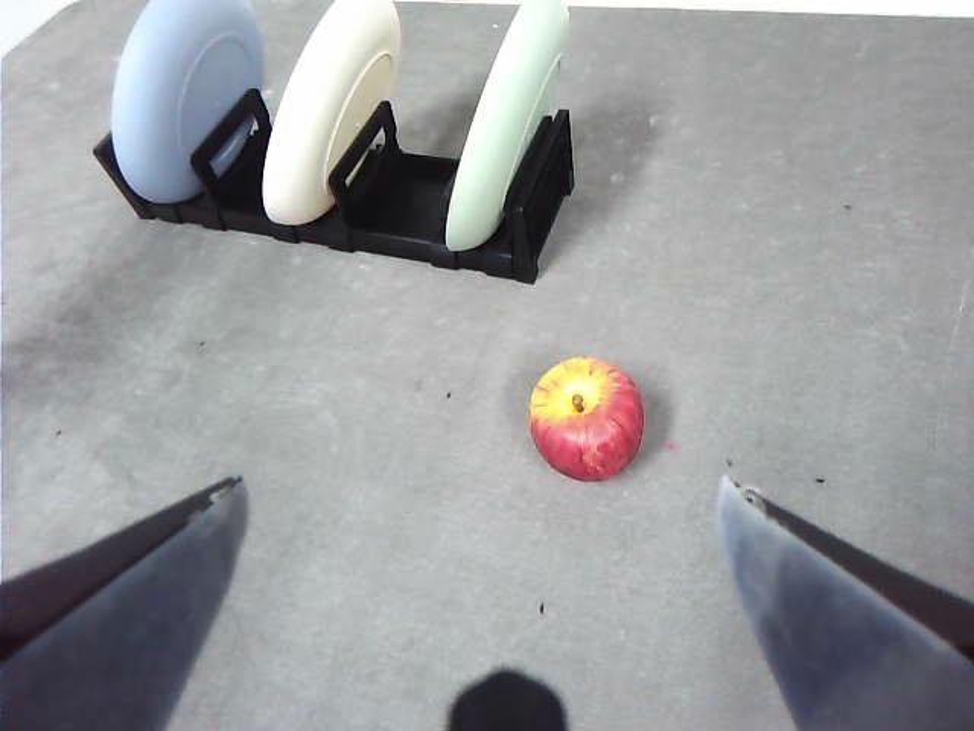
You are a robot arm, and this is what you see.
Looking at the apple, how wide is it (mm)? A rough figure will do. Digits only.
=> 68
